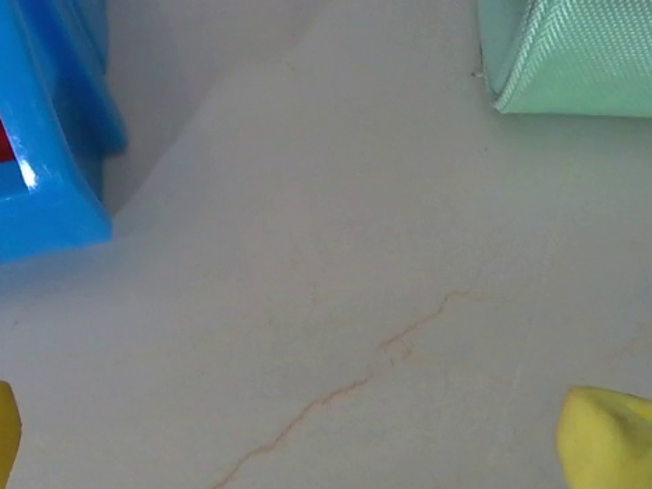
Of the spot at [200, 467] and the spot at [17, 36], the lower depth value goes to the spot at [17, 36].
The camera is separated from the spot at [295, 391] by 17.3 cm.
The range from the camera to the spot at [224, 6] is 27.0 cm.
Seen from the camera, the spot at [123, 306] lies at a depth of 18.9 cm.
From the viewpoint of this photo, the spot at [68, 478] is 16.1 cm away.
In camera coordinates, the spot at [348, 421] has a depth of 16.8 cm.
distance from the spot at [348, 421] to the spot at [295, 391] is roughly 1.8 cm
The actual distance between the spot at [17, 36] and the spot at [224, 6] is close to 15.9 cm.
